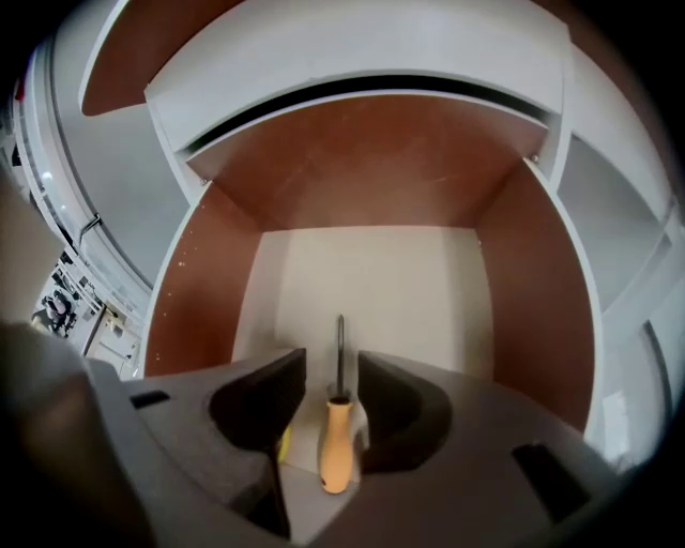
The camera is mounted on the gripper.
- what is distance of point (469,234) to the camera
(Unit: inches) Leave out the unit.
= 6.2
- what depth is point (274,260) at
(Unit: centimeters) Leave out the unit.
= 20.3
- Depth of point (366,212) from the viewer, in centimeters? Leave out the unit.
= 17.0
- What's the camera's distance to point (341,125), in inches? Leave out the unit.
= 3.3
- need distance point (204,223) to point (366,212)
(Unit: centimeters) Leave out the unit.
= 17.0
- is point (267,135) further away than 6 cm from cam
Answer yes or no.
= Yes
